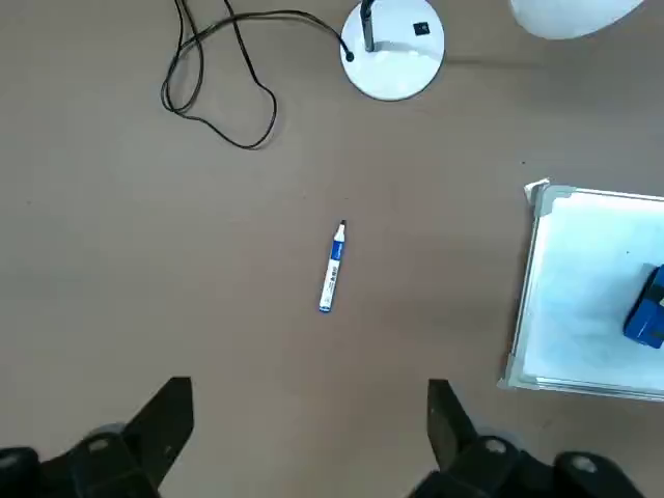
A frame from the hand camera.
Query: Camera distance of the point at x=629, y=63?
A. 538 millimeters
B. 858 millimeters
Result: A.
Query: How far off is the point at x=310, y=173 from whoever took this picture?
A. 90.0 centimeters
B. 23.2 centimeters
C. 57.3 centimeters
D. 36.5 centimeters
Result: C.
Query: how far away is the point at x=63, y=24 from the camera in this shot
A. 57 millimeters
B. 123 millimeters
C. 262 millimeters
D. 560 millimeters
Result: D.
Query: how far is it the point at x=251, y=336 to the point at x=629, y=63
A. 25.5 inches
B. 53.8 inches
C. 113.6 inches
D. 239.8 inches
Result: A.
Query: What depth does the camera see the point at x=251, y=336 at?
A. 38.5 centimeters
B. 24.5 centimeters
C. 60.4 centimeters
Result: C.
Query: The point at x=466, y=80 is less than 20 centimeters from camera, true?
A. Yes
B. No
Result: B.
